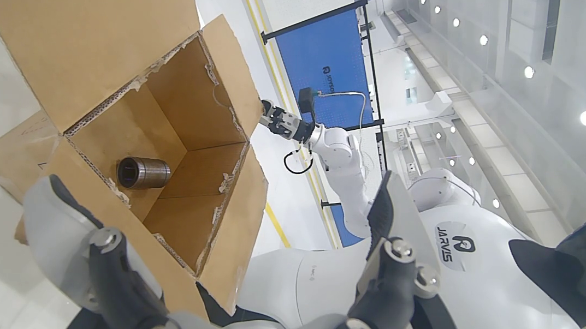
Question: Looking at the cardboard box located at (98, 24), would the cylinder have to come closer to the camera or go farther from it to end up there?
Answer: closer

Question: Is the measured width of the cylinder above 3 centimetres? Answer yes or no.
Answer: Yes

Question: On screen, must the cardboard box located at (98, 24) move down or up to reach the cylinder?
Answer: down

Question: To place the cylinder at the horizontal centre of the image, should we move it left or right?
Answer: right

